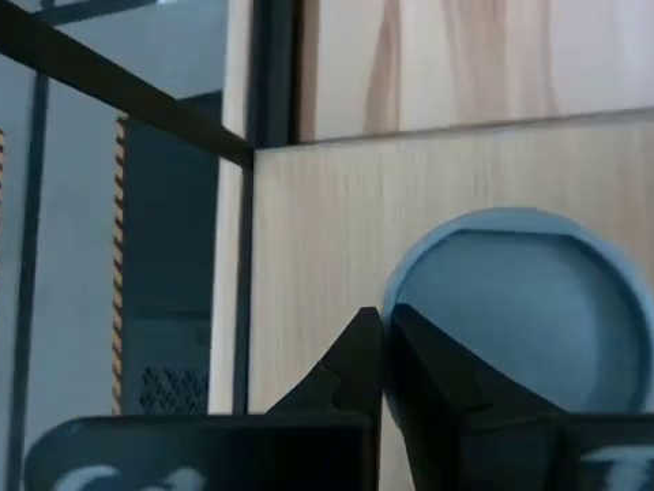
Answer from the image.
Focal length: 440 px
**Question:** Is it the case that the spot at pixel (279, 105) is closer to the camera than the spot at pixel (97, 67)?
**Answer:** no

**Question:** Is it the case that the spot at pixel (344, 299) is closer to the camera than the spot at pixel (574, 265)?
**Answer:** no

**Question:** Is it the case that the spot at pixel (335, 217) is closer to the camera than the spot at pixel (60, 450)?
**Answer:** no

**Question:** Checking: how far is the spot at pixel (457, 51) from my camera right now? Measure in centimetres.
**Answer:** 19.1 centimetres

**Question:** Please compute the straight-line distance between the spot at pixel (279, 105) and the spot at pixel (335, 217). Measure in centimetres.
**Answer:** 7.9 centimetres

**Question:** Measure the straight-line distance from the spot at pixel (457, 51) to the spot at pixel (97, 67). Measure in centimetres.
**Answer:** 14.5 centimetres

